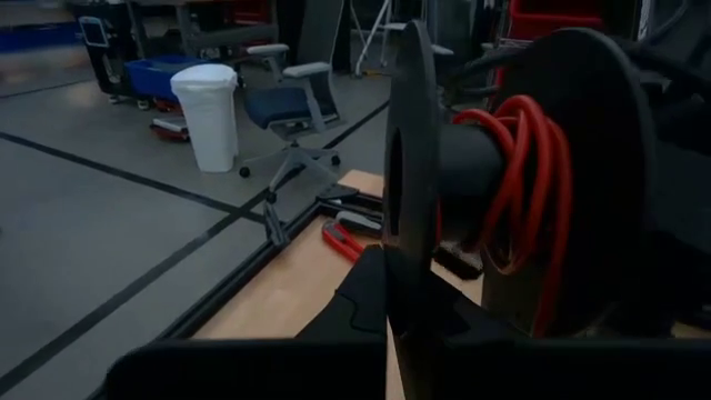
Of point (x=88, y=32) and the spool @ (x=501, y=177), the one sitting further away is point (x=88, y=32).
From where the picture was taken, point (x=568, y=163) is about 0.09m away.
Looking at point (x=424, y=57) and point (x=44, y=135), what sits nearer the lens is point (x=424, y=57).
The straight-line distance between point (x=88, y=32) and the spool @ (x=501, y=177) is 4.20m.
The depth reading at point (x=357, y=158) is 2.63m.
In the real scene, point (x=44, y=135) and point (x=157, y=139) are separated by 0.92m, point to point.
